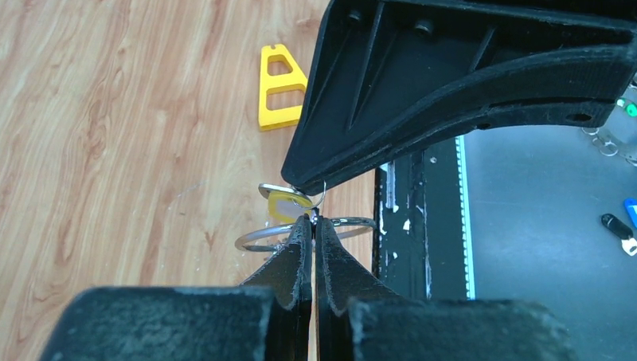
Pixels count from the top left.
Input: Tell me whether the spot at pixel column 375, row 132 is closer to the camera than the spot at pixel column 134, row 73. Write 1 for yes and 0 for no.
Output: 1
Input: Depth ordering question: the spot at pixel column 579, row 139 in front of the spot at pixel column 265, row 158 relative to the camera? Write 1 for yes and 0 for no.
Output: 0
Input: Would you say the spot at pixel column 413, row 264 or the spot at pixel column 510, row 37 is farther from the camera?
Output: The spot at pixel column 413, row 264
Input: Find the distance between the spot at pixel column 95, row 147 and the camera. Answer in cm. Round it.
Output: 43 cm
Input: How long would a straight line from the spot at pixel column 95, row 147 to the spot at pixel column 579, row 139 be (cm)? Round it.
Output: 71 cm
